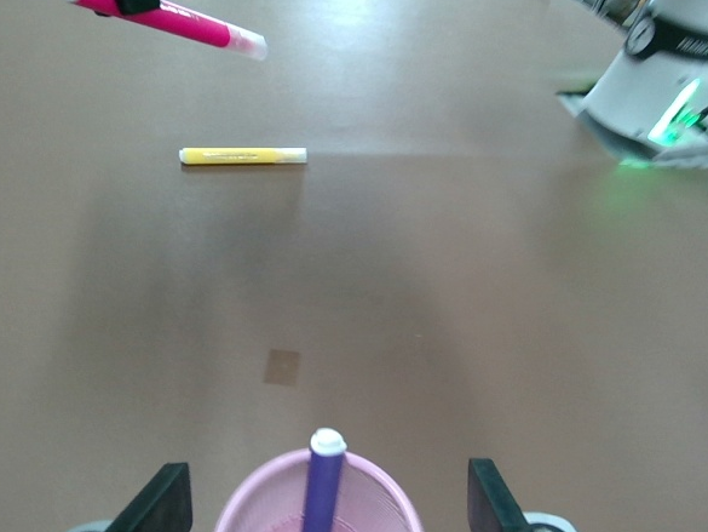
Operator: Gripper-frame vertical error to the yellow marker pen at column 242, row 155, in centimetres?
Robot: Move the gripper 17.9 cm up.
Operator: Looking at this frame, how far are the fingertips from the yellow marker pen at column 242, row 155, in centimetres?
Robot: My estimate: 41.6 cm.
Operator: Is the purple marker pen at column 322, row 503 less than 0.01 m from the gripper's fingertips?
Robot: no
